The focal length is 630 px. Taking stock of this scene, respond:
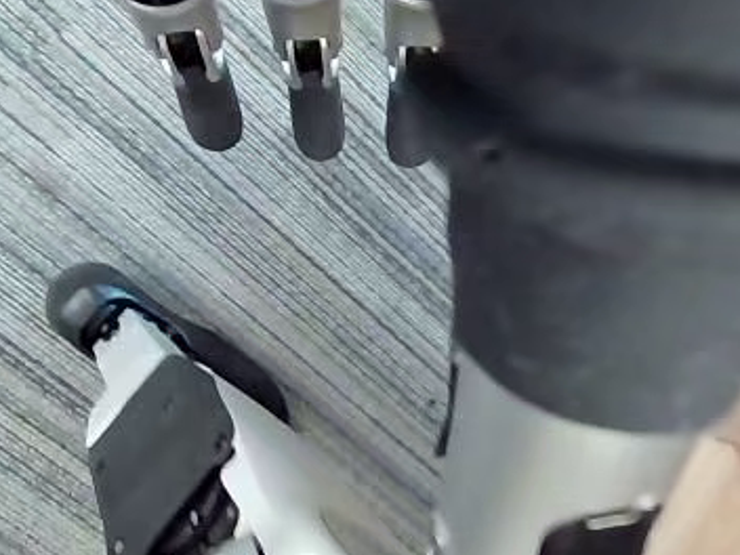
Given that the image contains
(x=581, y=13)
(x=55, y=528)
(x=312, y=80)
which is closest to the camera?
(x=581, y=13)

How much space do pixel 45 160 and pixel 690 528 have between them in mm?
568

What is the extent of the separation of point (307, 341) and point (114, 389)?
0.165 meters

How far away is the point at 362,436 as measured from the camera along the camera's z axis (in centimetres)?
50.8

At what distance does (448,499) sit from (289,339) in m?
0.418

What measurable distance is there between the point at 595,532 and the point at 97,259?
0.455 meters

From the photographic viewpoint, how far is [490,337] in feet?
0.184

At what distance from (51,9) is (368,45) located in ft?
0.754

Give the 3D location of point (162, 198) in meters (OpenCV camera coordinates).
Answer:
(-0.152, -0.058, 0.476)

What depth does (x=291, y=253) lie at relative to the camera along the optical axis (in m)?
0.496

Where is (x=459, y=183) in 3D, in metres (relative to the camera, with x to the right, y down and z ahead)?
(0.007, -0.007, 0.049)

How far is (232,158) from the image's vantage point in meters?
0.486

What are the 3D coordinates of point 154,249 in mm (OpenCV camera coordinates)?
(-158, -21, 476)

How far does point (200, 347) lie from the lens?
18.76 inches

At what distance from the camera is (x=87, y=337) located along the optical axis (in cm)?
43.3

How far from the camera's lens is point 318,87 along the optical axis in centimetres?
17.6

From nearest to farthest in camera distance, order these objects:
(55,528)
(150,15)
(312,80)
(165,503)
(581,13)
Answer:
(581,13) → (150,15) → (312,80) → (165,503) → (55,528)

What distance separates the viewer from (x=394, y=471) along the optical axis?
0.513 meters

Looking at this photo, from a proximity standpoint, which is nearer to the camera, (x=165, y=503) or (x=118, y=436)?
(x=165, y=503)

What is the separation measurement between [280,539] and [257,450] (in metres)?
0.043

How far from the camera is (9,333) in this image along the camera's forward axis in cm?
46.0

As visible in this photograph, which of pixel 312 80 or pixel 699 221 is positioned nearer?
pixel 699 221
